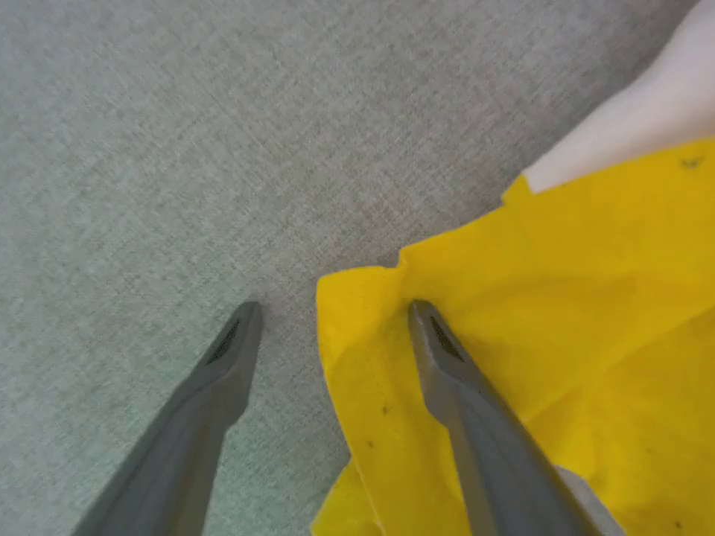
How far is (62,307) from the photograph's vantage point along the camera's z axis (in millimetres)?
91

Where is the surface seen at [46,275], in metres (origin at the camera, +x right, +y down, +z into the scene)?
(-0.080, 0.002, 0.091)

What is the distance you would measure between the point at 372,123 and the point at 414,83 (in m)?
0.016

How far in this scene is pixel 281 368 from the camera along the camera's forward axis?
0.094m

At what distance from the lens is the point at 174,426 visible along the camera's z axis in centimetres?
6.4

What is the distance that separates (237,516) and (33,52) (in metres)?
0.135

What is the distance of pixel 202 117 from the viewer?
0.095 m

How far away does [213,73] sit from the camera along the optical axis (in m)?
0.096

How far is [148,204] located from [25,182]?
33 mm

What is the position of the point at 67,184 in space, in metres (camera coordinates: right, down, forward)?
(-0.074, -0.022, 0.092)

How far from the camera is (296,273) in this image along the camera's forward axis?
9.5 cm

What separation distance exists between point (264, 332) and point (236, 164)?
0.044m

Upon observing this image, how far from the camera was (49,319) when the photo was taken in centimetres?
9.1

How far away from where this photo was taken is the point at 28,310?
0.091 metres

